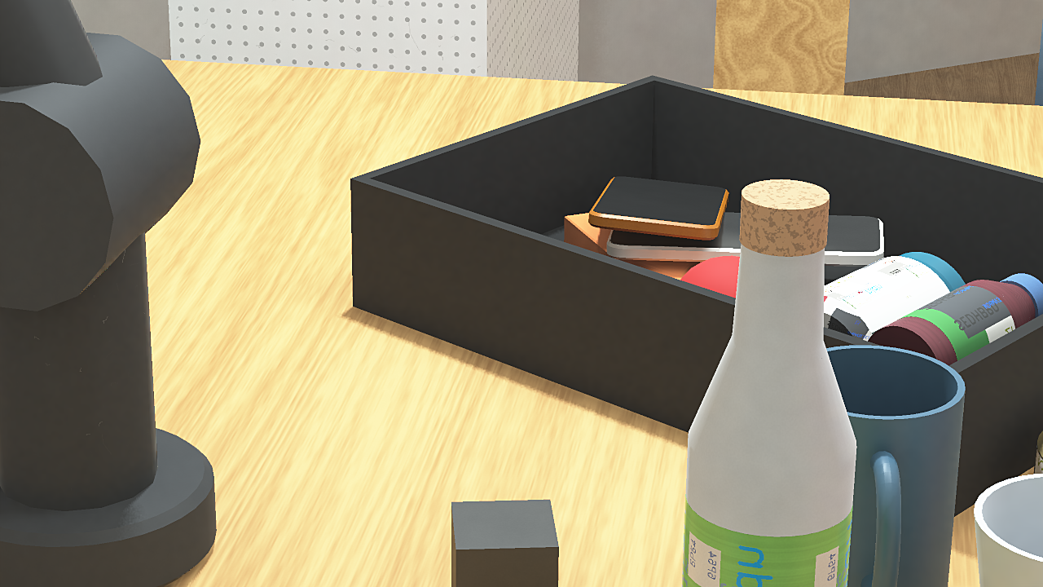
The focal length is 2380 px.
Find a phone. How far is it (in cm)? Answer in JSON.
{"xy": [660, 208], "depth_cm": 131.4}
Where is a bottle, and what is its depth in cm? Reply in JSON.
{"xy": [772, 415], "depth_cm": 81.9}
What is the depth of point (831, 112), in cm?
164.4
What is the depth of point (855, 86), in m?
4.65
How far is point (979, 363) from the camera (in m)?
1.07
